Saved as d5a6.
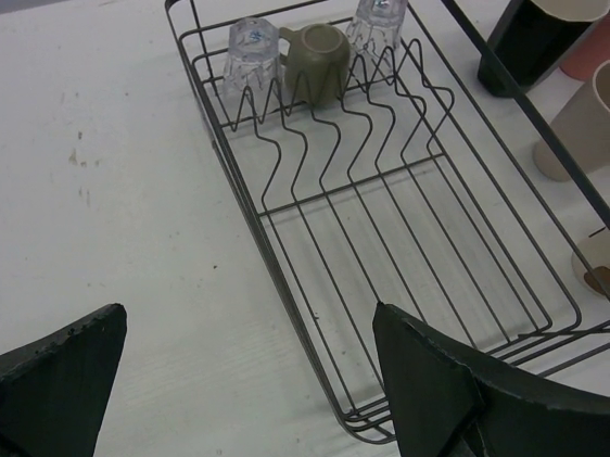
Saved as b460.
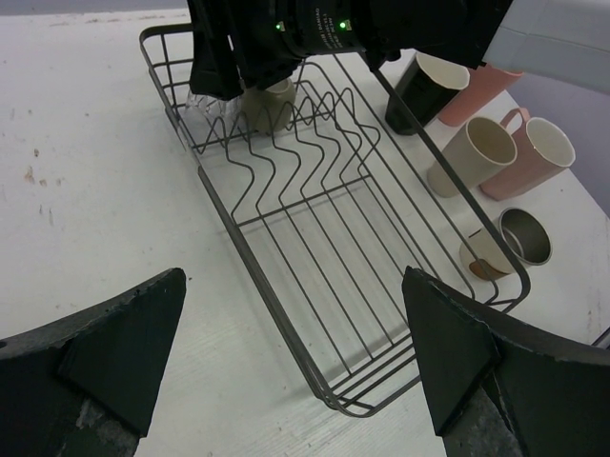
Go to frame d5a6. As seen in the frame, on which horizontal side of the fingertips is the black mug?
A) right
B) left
A
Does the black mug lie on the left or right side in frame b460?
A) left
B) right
B
